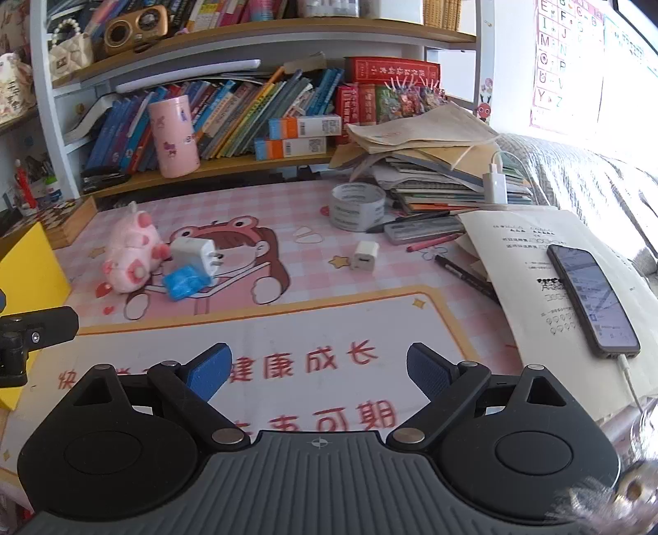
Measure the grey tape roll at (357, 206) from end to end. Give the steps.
Actual size ≈ 7.8 cm
Edges: (328, 204), (384, 210)
Apparent size = √((384 − 328)² + (210 − 204)²) = 56 px
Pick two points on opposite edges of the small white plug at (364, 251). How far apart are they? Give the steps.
Actual size ≈ 3.4 cm
Edges: (361, 270), (367, 241)
Apparent size = √((367 − 361)² + (270 − 241)²) = 30 px
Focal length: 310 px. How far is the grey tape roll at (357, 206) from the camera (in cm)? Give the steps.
Depth = focal length × actual size / apparent size = 310 × 7.8 / 56 = 43.2 cm
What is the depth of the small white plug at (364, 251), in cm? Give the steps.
Depth = focal length × actual size / apparent size = 310 × 3.4 / 30 = 35.1 cm
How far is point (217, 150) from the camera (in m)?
0.598
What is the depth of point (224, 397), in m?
0.228
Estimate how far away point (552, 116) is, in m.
0.780
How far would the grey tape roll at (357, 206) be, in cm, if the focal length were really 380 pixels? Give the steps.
Depth = focal length × actual size / apparent size = 380 × 7.8 / 56 = 52.9 cm
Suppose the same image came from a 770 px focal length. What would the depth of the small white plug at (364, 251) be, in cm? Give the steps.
Depth = focal length × actual size / apparent size = 770 × 3.4 / 30 = 87.3 cm
